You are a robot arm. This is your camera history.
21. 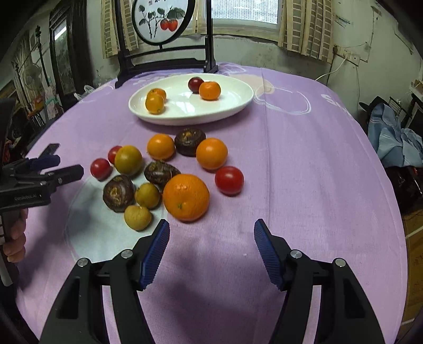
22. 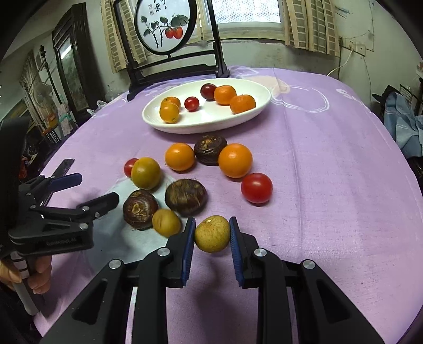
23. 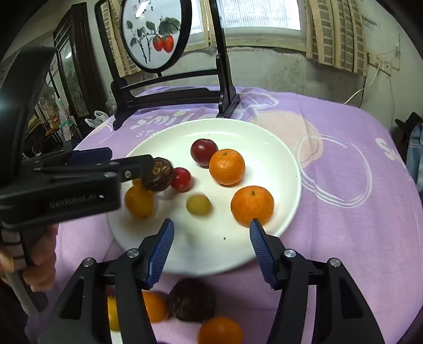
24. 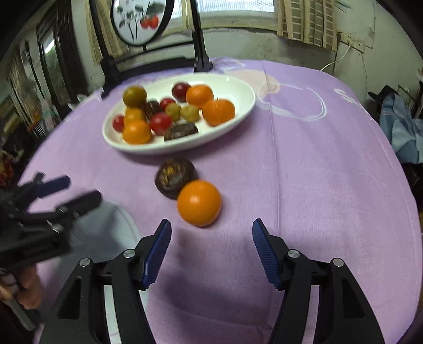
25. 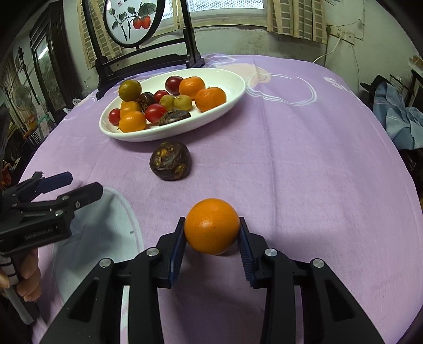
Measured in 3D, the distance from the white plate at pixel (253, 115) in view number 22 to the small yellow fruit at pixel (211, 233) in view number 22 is 19.5 centimeters.
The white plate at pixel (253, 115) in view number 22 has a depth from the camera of 22.9 centimeters.
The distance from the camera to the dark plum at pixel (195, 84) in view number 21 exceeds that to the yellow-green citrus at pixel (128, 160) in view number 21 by 13.2 centimeters.
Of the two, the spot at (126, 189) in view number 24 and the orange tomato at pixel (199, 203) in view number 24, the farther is the spot at (126, 189) in view number 24.
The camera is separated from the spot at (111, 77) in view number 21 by 107.8 centimeters.
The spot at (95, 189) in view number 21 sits 18.2 centimeters from the camera.
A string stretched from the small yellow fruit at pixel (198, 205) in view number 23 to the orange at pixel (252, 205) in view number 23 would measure 5.7 centimeters.
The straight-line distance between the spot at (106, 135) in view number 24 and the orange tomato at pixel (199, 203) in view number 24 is 17.9 centimeters.
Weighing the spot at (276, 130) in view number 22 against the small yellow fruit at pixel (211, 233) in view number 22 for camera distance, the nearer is the small yellow fruit at pixel (211, 233) in view number 22.
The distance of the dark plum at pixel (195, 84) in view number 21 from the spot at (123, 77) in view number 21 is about 38.9 centimeters.
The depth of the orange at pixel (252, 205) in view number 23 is 14.7 centimeters.
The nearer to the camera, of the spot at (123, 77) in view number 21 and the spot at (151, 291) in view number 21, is the spot at (151, 291) in view number 21.
